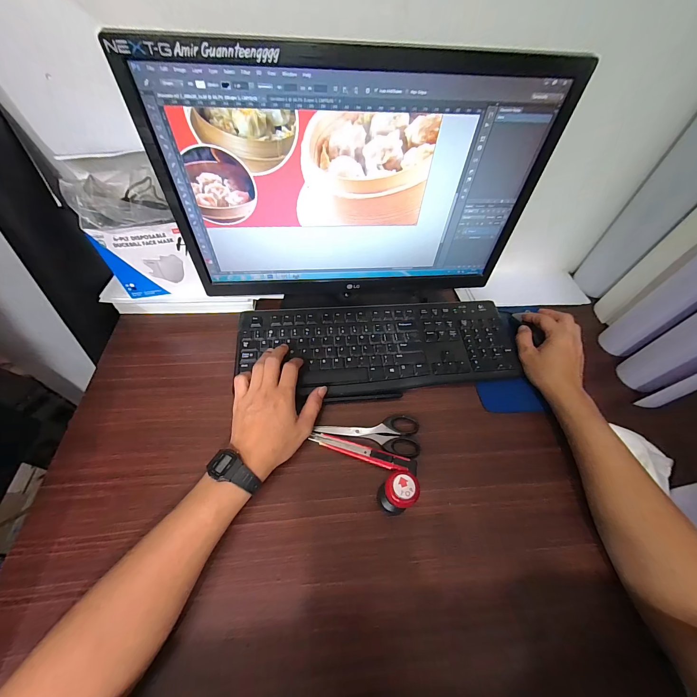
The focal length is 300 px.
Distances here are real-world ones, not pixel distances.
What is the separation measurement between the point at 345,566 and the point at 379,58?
50.8 centimetres

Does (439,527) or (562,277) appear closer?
(439,527)

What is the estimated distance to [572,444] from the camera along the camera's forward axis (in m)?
0.40

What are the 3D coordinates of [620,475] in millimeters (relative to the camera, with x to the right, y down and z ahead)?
(312, 145, 338)

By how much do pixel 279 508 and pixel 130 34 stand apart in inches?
18.41

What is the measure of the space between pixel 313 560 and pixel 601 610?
0.32m

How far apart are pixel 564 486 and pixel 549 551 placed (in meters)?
0.09

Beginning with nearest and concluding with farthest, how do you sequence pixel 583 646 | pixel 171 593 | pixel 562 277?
pixel 171 593 < pixel 583 646 < pixel 562 277

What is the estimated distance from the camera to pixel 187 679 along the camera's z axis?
269 millimetres

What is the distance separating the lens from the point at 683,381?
40.0 cm

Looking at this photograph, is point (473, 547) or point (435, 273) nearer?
point (473, 547)

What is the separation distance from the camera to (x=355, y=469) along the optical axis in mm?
382

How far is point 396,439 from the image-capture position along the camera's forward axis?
1.315ft

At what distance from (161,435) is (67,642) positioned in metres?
0.20

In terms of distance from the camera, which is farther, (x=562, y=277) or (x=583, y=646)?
(x=562, y=277)

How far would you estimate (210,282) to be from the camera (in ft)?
1.39

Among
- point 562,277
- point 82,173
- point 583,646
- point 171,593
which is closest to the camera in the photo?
point 171,593

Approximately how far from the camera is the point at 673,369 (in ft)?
1.35

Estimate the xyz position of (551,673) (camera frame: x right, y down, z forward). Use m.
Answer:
(0.206, 0.330, 0.300)

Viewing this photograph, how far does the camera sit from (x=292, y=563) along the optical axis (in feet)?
1.08

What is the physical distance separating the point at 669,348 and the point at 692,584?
0.973 ft

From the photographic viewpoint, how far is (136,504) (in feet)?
1.15

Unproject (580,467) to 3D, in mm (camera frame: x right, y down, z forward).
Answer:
(299, 153, 380)
